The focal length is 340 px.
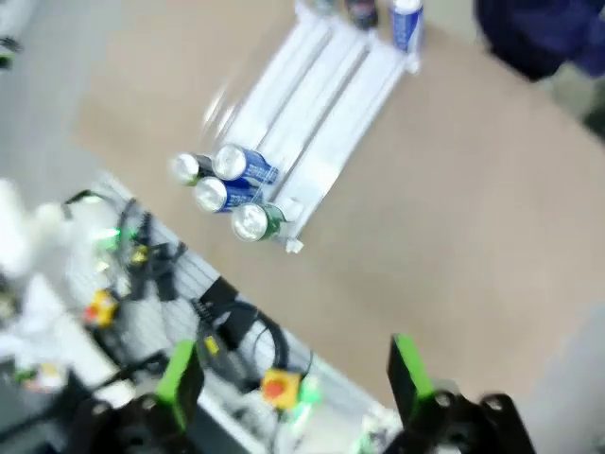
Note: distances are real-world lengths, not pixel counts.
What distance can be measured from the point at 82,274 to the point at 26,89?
8.551 ft

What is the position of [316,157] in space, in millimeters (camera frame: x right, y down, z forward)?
(21, -129, 554)

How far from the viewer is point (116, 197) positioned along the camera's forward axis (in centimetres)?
88.0

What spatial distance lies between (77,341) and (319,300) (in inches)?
32.05

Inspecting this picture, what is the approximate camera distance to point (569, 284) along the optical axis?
44.4 centimetres

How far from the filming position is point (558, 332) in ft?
1.477

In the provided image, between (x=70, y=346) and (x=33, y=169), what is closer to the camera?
(x=70, y=346)

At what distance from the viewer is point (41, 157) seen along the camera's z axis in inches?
82.25

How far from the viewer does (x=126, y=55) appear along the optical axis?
0.681 m

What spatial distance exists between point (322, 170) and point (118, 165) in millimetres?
479

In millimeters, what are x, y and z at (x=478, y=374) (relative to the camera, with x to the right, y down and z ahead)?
(295, 232, 493)

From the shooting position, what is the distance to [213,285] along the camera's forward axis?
31.08 inches

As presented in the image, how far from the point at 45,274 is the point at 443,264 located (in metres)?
1.279

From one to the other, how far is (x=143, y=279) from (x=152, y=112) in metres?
0.423

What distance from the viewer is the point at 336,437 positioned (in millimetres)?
614

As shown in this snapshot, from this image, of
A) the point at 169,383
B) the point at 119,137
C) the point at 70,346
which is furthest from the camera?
the point at 70,346

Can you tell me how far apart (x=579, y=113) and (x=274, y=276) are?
61.92 inches

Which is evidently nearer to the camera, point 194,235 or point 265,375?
point 194,235

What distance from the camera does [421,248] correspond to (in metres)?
0.518

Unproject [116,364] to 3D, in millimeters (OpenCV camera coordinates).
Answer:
(-570, 392, 890)

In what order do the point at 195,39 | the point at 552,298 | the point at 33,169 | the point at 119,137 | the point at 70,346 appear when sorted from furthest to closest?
the point at 33,169 > the point at 70,346 > the point at 119,137 > the point at 195,39 > the point at 552,298

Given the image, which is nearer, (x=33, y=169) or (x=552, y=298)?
(x=552, y=298)

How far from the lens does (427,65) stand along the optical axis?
495 millimetres
